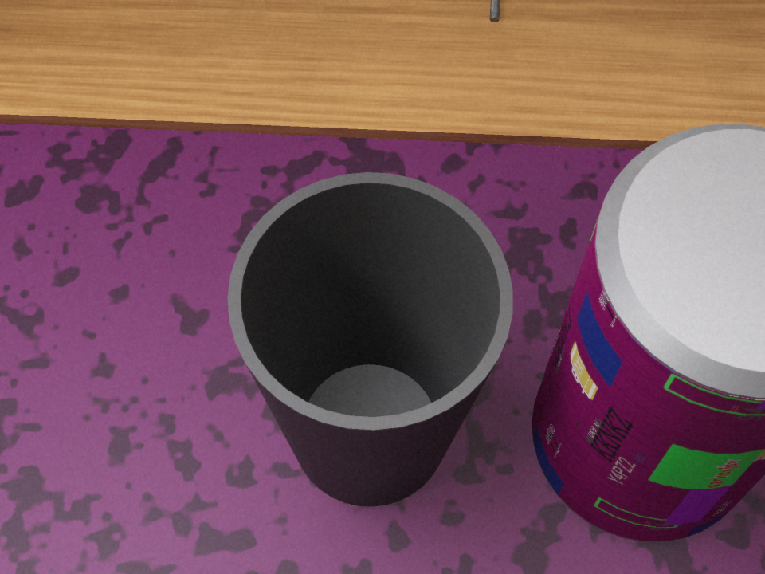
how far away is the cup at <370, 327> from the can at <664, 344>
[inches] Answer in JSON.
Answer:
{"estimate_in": 4.8}
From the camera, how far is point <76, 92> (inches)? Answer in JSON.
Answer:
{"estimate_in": 16.3}
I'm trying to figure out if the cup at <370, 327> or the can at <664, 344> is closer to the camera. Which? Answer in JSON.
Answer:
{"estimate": "can"}
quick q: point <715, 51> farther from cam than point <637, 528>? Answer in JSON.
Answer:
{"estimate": true}
